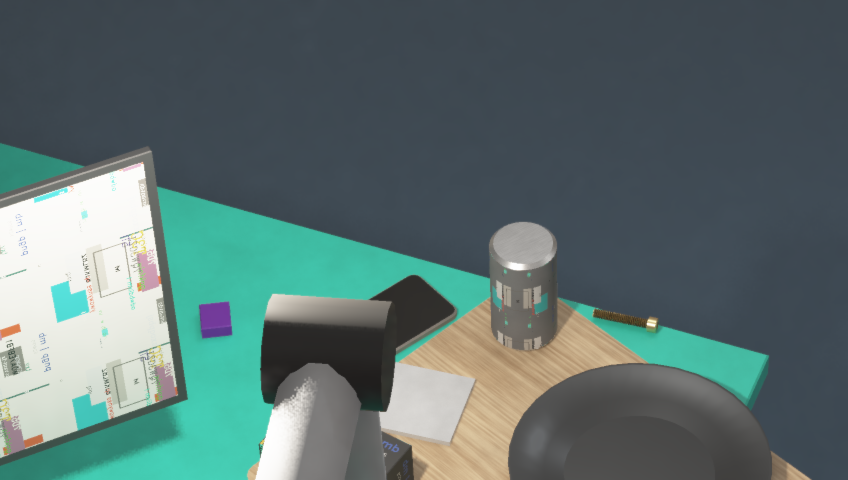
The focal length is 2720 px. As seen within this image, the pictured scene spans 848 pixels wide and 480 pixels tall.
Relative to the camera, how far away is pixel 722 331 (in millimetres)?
3880

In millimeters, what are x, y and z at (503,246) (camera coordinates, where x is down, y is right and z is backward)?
(6, 77, -2632)

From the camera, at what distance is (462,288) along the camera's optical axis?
2764 mm

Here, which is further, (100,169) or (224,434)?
(224,434)

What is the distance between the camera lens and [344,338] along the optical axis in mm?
1906

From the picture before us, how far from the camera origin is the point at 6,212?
223.9 cm

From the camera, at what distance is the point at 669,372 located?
2.64 meters

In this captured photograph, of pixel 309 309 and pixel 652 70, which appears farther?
pixel 652 70

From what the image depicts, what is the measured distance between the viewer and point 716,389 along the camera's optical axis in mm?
2626

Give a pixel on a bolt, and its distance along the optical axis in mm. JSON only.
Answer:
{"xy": [628, 320], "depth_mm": 2710}

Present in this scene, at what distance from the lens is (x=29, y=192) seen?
2.24 meters

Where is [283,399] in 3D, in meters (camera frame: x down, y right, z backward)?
(0.112, -0.098, -1.901)

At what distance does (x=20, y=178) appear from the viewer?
2904mm

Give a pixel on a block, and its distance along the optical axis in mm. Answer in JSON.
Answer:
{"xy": [215, 319], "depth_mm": 2725}

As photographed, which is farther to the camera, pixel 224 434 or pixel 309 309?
pixel 224 434

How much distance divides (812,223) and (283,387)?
222.7 cm

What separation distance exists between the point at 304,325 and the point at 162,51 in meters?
2.50

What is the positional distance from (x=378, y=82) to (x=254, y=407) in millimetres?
1680

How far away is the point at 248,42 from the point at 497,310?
1.77 m
